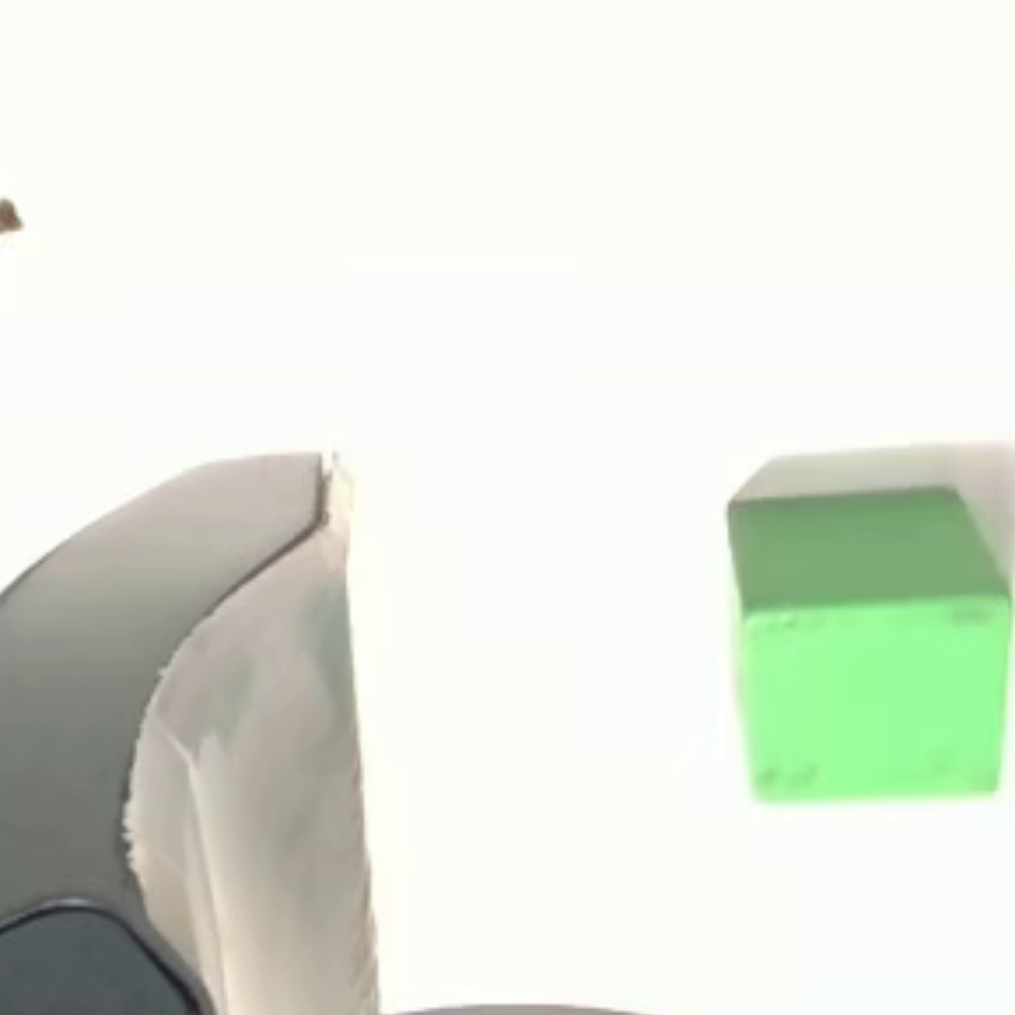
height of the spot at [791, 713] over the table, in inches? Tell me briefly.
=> Its height is 1.5 inches.
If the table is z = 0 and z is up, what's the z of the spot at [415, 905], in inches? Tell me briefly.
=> Its height is 0.0 inches.
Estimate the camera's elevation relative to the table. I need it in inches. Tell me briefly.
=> It's 9.1 inches up.
